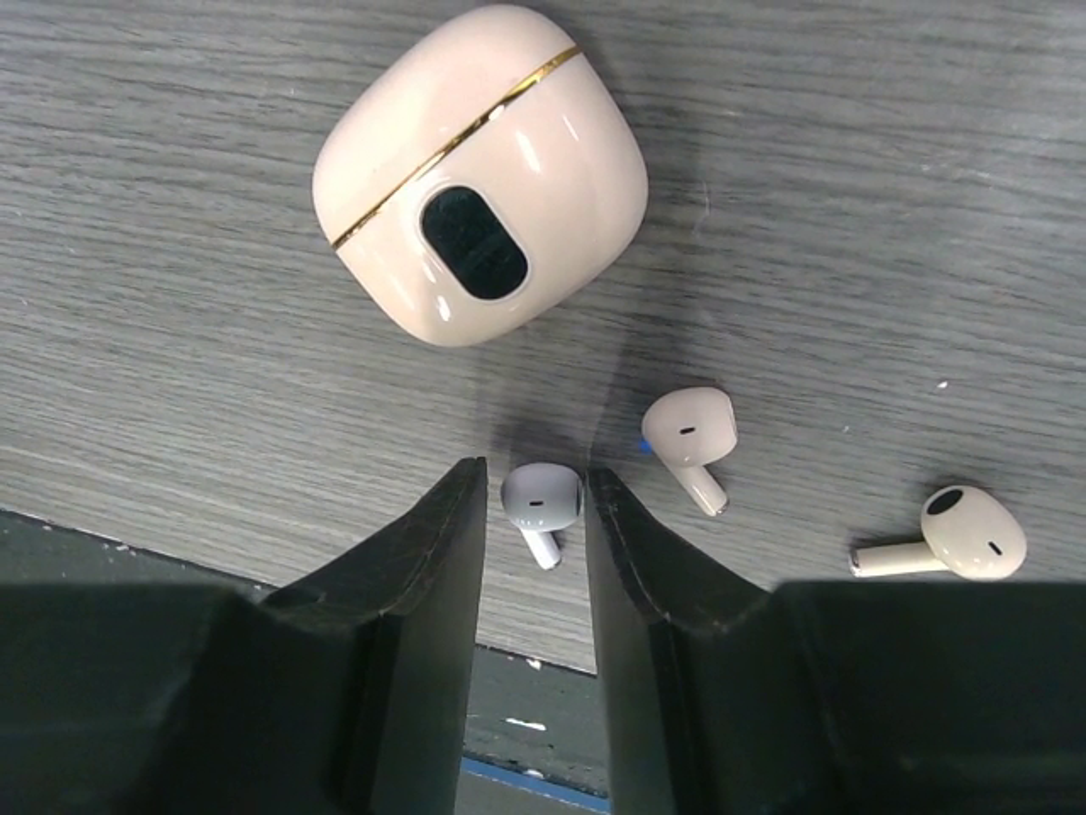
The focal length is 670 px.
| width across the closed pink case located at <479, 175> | 2.0in |
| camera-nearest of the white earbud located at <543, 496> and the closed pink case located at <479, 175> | the closed pink case |
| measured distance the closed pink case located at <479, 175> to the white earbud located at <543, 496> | 2.9in |
